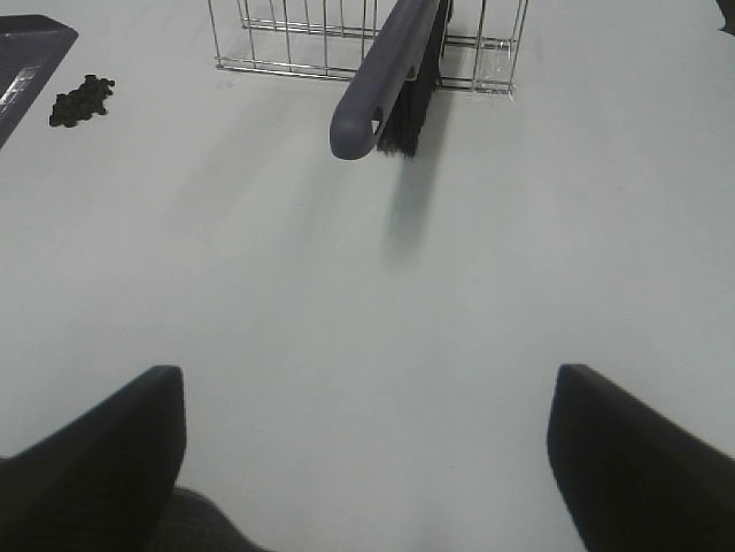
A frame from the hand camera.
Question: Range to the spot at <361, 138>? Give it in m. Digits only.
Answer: 0.332

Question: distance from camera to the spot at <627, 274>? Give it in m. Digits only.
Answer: 0.423

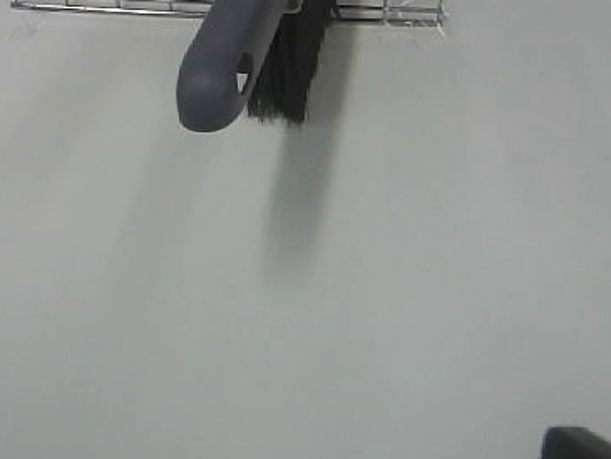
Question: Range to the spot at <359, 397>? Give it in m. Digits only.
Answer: 0.384

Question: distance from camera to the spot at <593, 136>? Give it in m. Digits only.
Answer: 0.507

